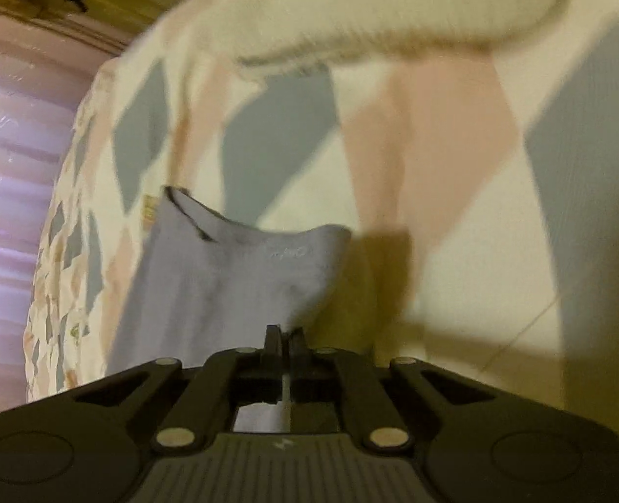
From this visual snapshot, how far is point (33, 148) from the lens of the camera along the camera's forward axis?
132.6cm

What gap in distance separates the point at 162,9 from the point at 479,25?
6.750 ft

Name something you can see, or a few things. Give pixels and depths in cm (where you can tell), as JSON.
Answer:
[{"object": "lilac-grey garment", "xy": [231, 275]}, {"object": "patchwork bedspread", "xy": [427, 128], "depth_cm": 19.0}]

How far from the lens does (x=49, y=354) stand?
0.777 meters

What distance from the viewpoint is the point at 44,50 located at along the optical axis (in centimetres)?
122.8

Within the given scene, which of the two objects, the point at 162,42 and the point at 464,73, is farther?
the point at 162,42

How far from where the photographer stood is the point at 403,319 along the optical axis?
0.576ft

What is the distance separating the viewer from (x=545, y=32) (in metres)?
0.122

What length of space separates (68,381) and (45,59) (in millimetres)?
1611

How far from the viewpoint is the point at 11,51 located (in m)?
1.100

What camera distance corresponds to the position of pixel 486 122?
0.512 ft

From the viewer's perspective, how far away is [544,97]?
12.2 cm

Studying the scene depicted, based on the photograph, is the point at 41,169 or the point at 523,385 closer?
the point at 523,385

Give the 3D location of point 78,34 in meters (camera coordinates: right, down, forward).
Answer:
(-1.125, -1.081, 1.293)

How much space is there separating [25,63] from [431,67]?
1.916m

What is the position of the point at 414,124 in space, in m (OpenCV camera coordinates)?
(0.062, -0.073, 0.197)

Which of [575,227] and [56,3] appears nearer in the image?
[575,227]

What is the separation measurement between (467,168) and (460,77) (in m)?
0.058
